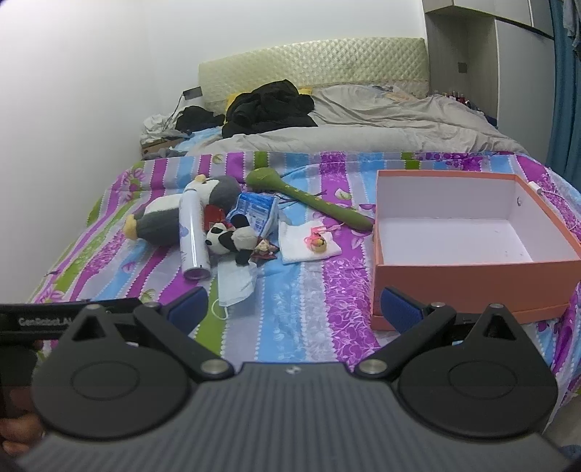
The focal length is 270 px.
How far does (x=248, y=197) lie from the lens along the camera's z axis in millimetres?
622

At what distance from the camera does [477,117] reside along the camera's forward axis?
100.2 centimetres

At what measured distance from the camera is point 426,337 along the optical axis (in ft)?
0.234

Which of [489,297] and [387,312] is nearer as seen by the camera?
[387,312]

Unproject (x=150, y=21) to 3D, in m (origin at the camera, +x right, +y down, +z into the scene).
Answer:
(-1.273, -1.809, 1.609)

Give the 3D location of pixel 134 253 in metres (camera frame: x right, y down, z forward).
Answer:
(-0.420, 0.072, 0.621)

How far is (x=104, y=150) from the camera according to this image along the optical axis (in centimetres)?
139.5

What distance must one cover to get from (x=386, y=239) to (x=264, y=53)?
1.891m

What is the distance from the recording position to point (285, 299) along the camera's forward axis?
0.430 metres

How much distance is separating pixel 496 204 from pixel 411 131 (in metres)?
0.474

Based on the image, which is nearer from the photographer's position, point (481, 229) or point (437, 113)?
point (481, 229)

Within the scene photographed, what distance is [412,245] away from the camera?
1.626ft

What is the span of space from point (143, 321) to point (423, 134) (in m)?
1.012

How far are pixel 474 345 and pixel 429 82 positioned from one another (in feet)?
7.674

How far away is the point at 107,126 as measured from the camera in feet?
4.581

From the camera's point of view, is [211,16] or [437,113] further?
[211,16]

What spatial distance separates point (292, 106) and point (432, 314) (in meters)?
1.258

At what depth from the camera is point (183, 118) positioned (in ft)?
6.113

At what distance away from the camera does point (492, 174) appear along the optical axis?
46.1 cm

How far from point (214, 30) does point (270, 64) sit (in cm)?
60.1

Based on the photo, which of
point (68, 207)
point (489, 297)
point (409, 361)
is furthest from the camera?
point (68, 207)

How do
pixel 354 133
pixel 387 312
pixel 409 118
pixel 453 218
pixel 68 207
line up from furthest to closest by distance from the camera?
pixel 68 207 > pixel 409 118 > pixel 354 133 > pixel 453 218 > pixel 387 312

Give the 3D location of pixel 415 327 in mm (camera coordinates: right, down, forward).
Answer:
(40, 33, 78)
